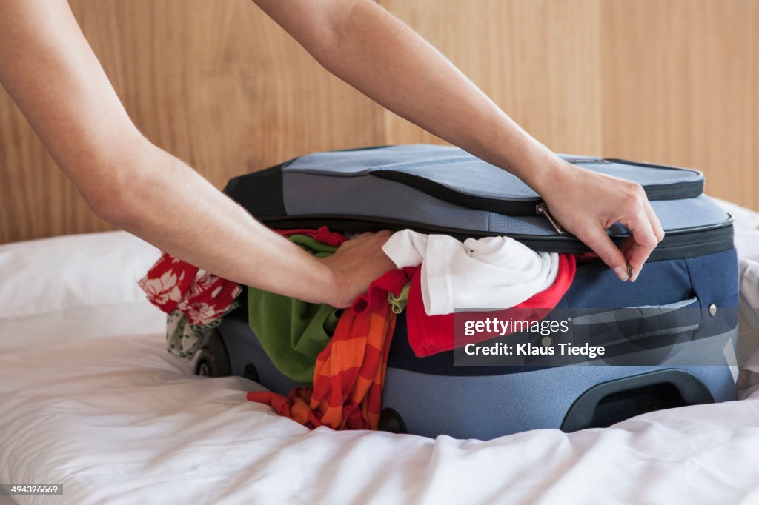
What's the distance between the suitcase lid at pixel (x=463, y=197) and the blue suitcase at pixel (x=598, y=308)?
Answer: 17.7cm.
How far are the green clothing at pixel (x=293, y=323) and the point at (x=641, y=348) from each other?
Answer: 36.2cm.
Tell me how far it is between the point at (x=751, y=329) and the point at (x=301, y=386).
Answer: 51.1cm.
